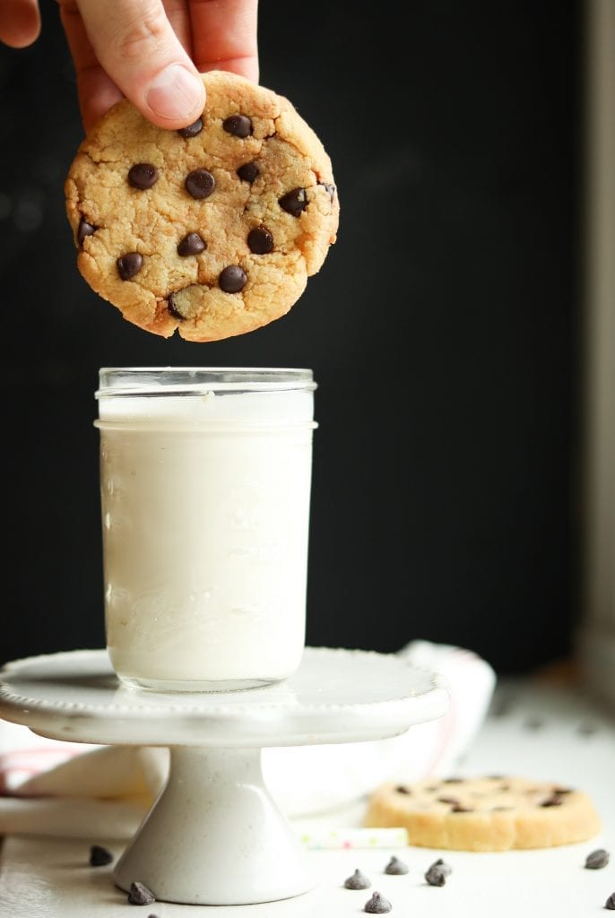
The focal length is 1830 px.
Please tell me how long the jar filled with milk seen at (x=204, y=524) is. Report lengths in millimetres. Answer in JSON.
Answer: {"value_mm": 101}
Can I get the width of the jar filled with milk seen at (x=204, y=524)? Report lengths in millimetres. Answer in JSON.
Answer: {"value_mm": 64}
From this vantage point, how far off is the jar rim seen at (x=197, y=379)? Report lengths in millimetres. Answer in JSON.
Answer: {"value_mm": 575}
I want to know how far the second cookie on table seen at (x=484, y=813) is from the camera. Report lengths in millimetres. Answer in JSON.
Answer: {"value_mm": 636}
